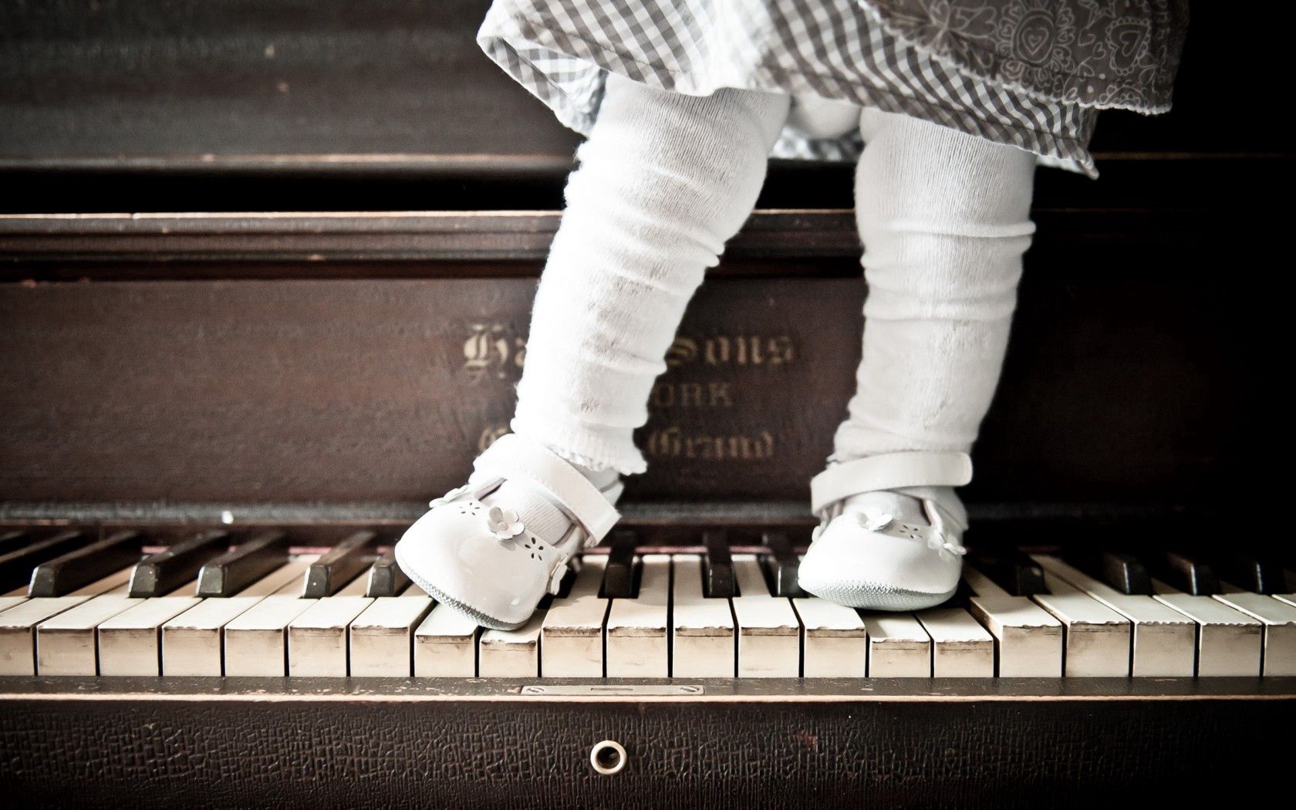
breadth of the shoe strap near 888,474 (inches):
0.6
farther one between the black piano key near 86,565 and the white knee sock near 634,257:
black piano key
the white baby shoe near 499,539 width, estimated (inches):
2.0
